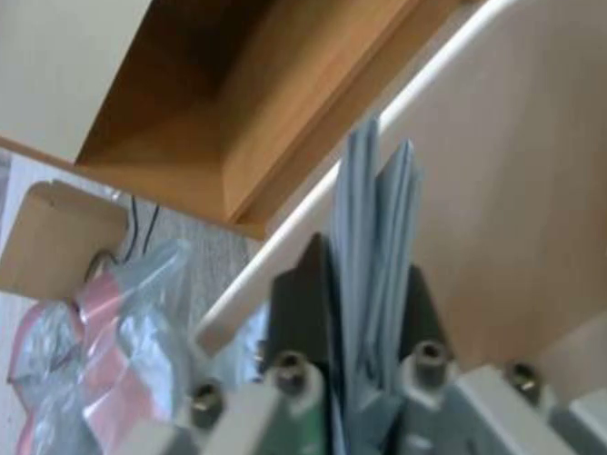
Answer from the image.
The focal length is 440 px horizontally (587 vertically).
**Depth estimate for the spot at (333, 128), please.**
~596 mm.

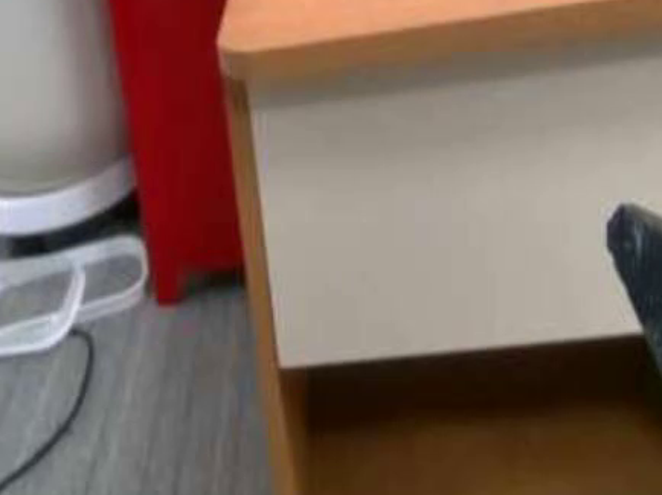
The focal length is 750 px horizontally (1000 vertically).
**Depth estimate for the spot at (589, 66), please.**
~389 mm.

